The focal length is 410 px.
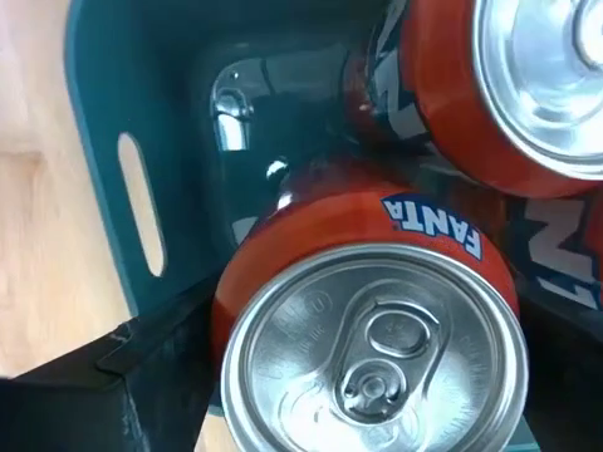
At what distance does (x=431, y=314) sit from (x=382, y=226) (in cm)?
1.8

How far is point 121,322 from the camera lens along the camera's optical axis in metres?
0.212

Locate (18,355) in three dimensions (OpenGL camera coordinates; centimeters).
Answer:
(-14.2, -6.5, -21.4)

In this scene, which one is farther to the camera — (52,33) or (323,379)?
(52,33)

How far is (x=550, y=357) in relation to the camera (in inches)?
2.95

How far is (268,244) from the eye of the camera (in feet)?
0.256

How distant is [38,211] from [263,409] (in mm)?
173

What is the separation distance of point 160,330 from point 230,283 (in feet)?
0.050

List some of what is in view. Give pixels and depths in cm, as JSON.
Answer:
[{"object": "red can", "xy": [374, 338], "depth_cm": 7.2}]

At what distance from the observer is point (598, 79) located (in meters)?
0.072

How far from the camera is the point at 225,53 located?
7.03 inches

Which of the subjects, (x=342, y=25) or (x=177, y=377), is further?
(x=342, y=25)

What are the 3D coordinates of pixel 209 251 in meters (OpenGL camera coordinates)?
(-0.041, -0.012, -0.188)

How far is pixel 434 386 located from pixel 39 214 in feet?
0.640

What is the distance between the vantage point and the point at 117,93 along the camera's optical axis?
0.127 meters

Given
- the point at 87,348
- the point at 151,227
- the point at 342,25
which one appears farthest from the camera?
the point at 151,227

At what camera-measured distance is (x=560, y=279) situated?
0.107 m

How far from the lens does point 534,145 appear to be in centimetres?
7.4
